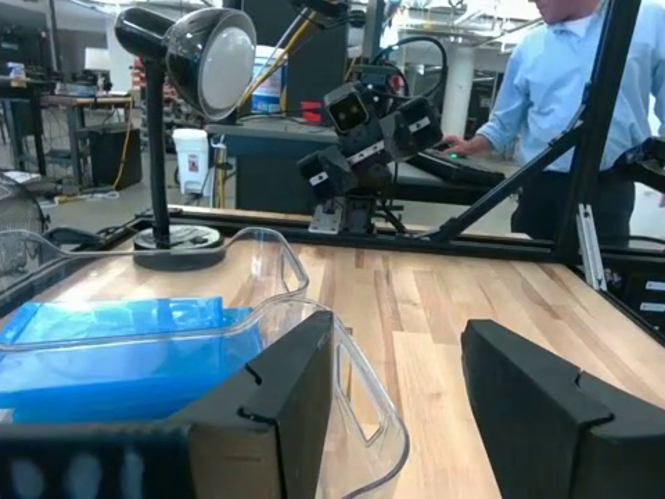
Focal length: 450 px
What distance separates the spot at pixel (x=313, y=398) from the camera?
Approximately 7.8 cm.
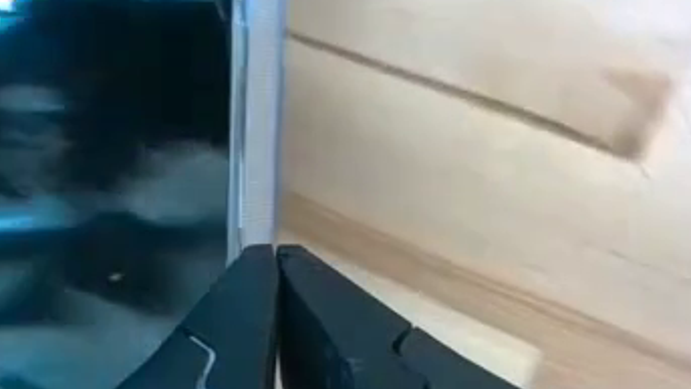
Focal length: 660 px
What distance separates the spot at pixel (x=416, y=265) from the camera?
Approximately 15.9 cm.
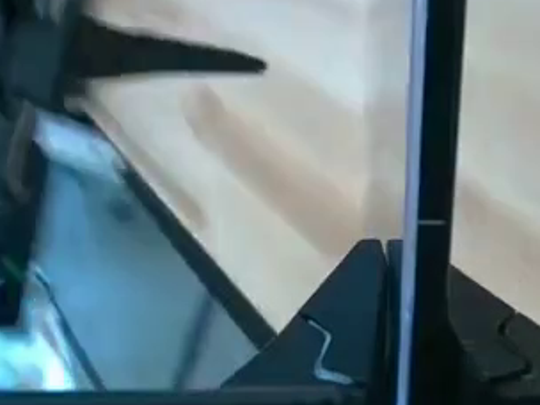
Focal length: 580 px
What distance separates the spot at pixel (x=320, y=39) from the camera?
Approximately 30.7 cm.
